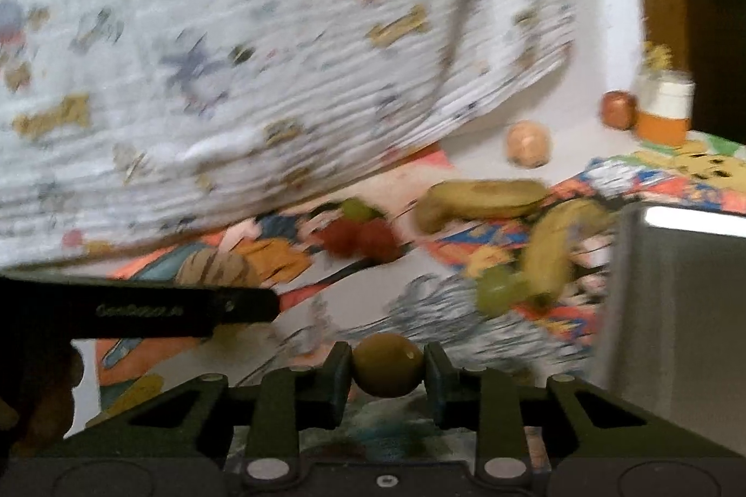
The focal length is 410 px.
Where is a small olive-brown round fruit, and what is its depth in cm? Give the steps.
Pixel: (387, 365)
Endpoints: (387, 333), (390, 397)
Size in pixels = √((390 − 387)² + (397 − 333)²) = 64 px
Physical size ≈ 2.1 cm
Depth = focal length × physical size / size in pixels = 410 × 2.1 / 64 = 13.5 cm
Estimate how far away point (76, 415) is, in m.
0.184
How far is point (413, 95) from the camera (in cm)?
36.7
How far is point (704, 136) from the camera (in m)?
0.445
